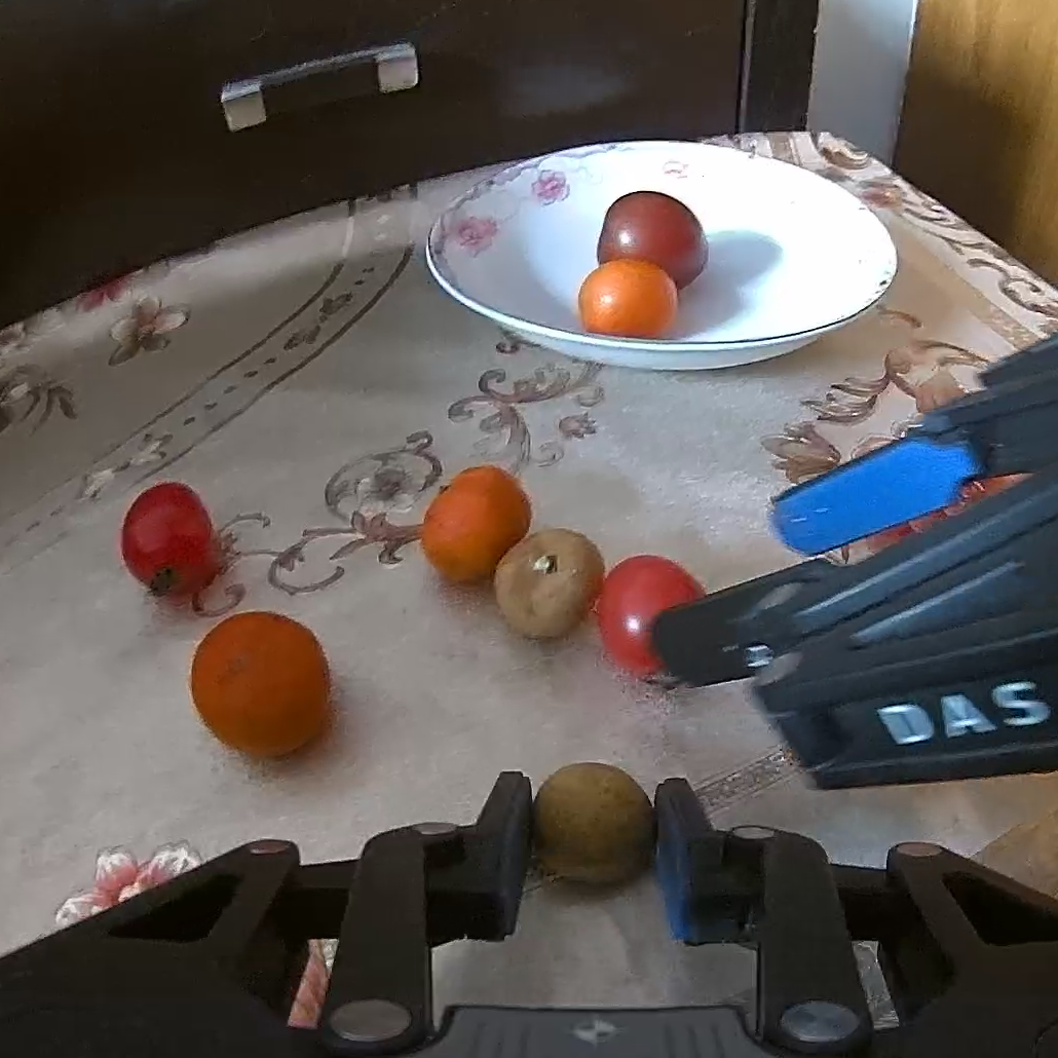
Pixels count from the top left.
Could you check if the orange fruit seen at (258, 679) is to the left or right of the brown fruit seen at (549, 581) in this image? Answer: Left
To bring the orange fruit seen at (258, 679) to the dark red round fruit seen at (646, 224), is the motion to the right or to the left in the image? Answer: Right
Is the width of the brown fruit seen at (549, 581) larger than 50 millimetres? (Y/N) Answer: N
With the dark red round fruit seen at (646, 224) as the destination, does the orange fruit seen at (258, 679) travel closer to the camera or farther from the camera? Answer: Farther
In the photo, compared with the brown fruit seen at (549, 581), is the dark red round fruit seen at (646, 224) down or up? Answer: Up
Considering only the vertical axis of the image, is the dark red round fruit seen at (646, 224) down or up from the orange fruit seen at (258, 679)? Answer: Up
